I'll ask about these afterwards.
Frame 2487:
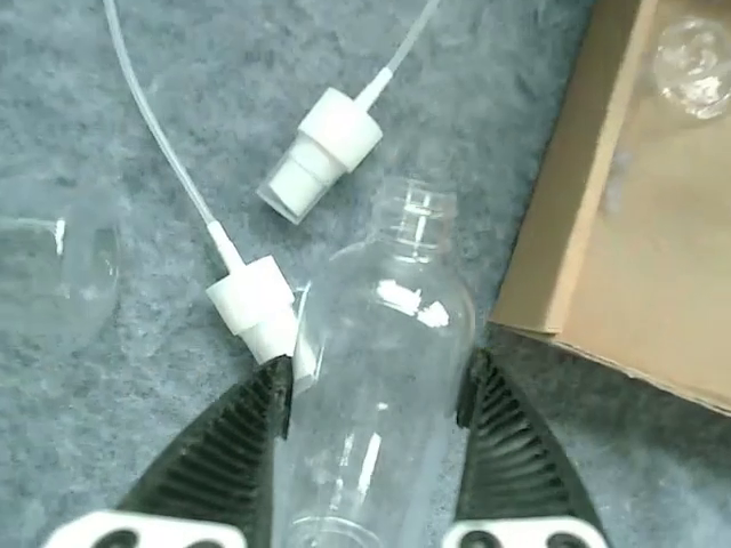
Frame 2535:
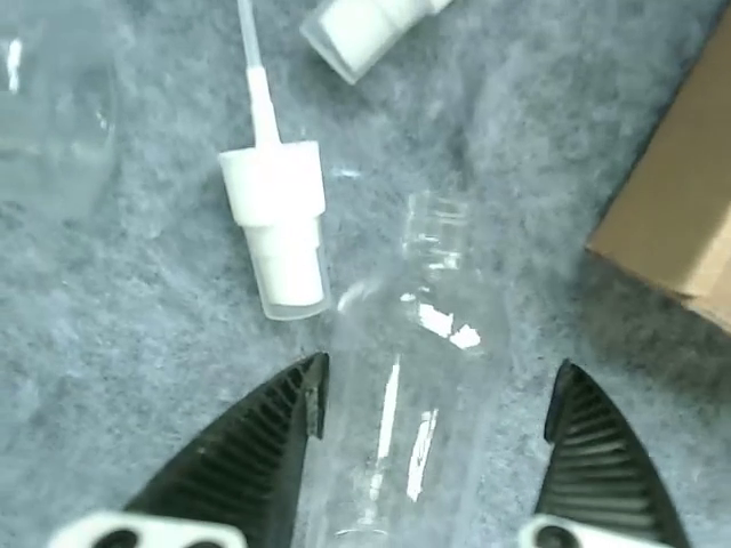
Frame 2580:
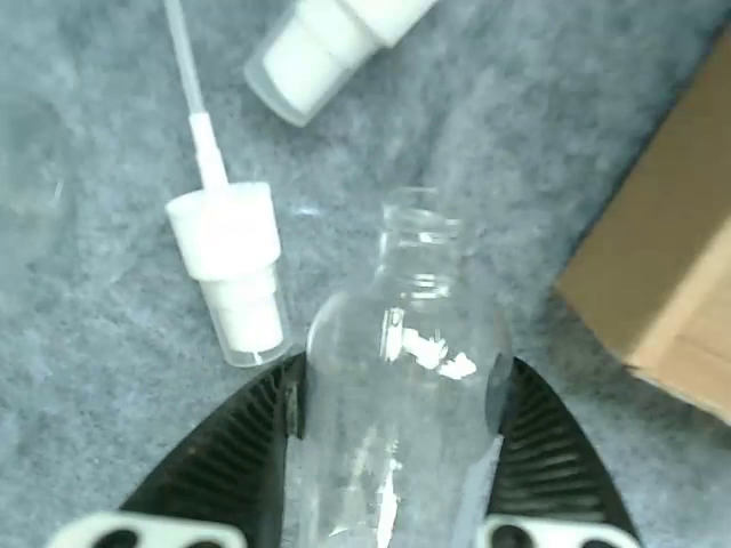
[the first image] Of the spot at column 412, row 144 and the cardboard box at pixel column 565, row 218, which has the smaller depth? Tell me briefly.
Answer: It looks like the cardboard box at pixel column 565, row 218 is nearer.
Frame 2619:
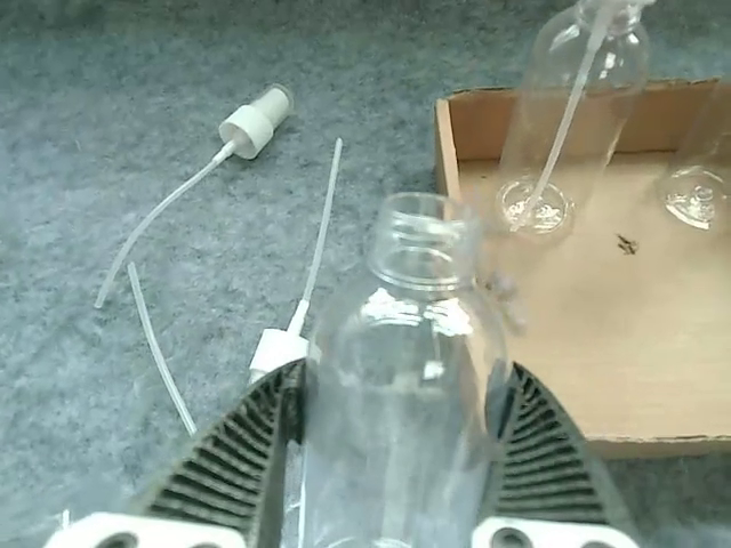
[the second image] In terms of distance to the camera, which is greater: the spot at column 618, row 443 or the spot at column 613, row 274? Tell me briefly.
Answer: The spot at column 613, row 274 lies farther out.
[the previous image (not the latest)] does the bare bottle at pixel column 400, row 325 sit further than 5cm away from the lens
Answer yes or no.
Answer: yes
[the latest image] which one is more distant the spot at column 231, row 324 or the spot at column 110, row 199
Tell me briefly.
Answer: The more distant is the spot at column 110, row 199.
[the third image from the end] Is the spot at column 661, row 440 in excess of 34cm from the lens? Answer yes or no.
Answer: no
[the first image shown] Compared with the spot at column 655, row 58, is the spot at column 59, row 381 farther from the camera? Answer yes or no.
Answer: no
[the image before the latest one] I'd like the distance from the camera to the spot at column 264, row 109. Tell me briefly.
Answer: It's about 11.9cm away.
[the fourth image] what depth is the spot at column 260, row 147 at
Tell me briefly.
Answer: The depth is 26.7cm.
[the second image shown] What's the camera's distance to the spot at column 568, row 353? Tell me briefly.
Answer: 14.7cm or so.
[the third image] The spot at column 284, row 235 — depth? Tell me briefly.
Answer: Depth: 13.0cm.
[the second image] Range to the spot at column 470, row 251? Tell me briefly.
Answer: 13.9cm from the camera.
